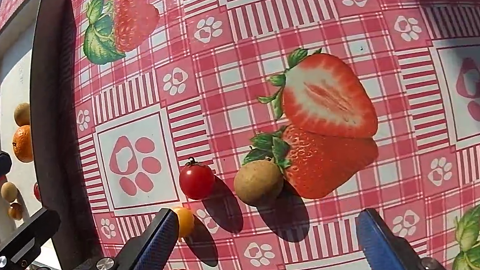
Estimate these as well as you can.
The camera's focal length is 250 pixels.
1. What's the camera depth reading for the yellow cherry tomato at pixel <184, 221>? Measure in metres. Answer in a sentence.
The photo places the yellow cherry tomato at pixel <184, 221> at a depth of 0.148 m.
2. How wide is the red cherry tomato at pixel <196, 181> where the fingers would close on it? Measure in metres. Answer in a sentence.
The red cherry tomato at pixel <196, 181> has a width of 0.022 m.
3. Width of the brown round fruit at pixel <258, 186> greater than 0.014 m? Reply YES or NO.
YES.
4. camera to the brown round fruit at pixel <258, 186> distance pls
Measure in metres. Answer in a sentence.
Measured from the camera, the brown round fruit at pixel <258, 186> is 0.130 m away.
